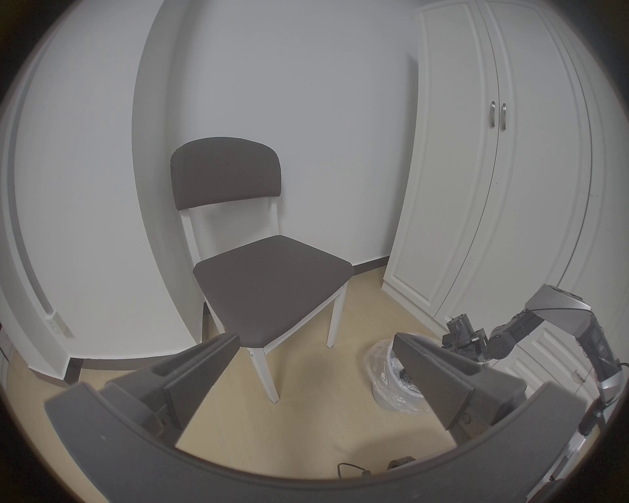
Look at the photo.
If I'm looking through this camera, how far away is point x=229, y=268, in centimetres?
45.7 cm
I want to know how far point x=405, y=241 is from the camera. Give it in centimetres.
86.8 cm
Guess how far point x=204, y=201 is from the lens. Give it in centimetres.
44.0 cm
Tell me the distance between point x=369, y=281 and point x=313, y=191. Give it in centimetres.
75.3 cm
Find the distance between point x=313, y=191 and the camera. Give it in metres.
0.796 m
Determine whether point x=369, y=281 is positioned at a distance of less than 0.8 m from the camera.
no
